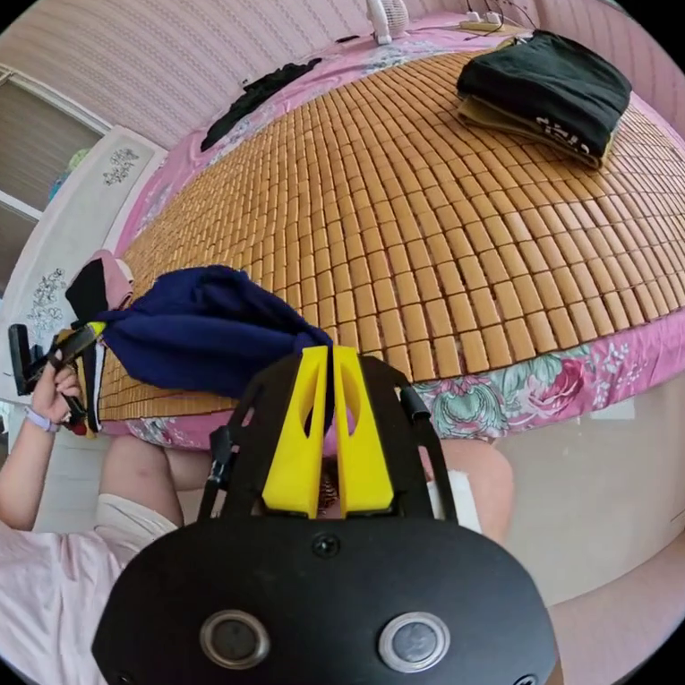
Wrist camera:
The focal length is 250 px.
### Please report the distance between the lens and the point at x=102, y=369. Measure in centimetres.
67

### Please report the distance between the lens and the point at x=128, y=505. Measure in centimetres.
32

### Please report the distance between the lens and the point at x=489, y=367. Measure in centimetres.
22

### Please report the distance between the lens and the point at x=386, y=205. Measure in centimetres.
32

